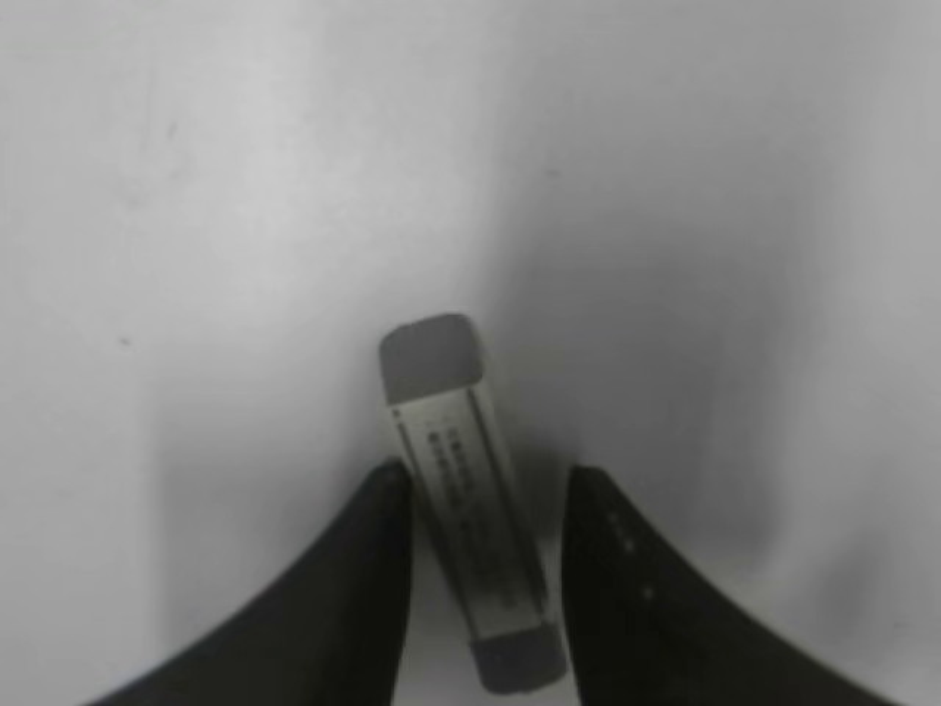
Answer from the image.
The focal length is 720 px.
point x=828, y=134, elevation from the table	0.0 cm
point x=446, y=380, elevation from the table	1.5 cm
